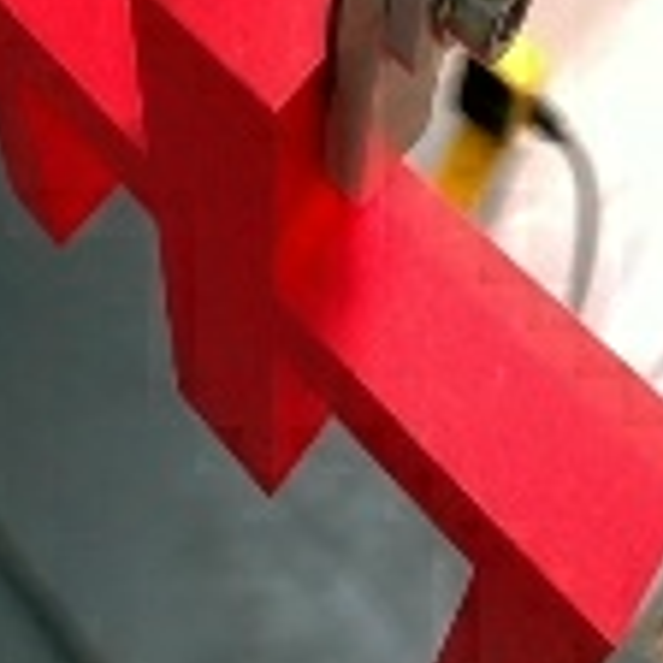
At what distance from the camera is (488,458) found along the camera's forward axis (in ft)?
0.463

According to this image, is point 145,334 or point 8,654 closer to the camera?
point 8,654

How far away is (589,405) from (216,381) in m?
0.074

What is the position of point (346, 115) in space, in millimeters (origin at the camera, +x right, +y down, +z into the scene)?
(2, -22, 128)

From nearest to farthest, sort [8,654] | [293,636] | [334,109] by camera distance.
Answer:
[334,109], [8,654], [293,636]

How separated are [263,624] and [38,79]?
352 mm

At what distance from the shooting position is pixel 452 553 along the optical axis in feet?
1.716

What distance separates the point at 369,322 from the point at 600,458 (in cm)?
3.7

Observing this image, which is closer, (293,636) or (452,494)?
(452,494)

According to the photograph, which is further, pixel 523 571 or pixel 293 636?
pixel 293 636

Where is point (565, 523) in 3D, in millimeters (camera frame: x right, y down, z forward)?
(33, 21, 140)

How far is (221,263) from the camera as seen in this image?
155mm

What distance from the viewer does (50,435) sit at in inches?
20.73

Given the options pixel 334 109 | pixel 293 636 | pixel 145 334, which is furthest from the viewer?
pixel 145 334

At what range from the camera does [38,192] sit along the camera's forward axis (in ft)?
0.717

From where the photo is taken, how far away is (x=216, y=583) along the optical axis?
50.2 cm

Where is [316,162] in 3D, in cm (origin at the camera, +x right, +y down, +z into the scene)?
(-0.2, -1.9, 13.9)

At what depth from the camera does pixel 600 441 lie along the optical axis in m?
0.145

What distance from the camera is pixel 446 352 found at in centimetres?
14.7

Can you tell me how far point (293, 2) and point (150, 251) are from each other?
0.466 metres

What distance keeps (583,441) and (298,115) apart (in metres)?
0.056

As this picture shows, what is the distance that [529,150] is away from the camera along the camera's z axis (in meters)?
0.579

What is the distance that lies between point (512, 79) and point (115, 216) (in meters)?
0.255
